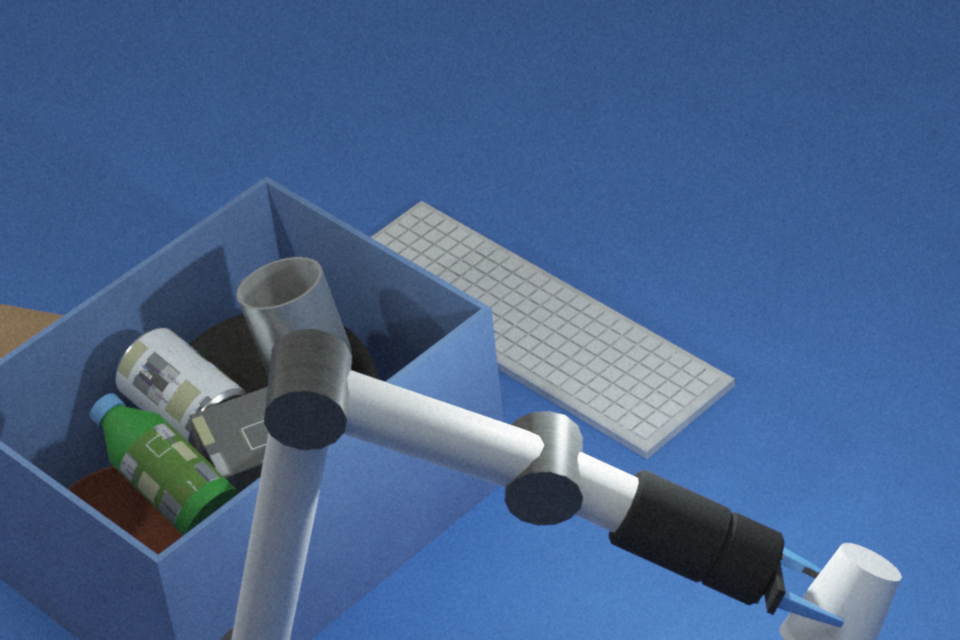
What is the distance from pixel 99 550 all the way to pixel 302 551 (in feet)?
0.977

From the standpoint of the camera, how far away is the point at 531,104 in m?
2.947

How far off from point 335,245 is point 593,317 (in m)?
0.301

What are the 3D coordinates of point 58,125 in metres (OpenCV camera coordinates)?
(-0.477, -0.220, 2.990)

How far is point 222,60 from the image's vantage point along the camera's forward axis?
120.30 inches

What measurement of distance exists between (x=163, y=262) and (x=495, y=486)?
14.89 inches

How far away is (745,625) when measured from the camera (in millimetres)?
2362

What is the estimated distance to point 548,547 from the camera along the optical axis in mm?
2451

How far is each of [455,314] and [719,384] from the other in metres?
0.309

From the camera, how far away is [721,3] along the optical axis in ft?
10.032

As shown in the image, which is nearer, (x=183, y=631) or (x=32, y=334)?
(x=183, y=631)

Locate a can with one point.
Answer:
[172, 379]

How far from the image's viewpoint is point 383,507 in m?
2.385

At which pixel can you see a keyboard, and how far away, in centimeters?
[565, 336], 263.7 centimeters

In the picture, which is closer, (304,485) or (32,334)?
(304,485)

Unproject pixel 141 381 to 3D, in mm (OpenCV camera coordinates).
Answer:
(-309, 56, 2414)

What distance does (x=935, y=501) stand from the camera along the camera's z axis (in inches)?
96.62

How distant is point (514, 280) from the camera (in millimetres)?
2705
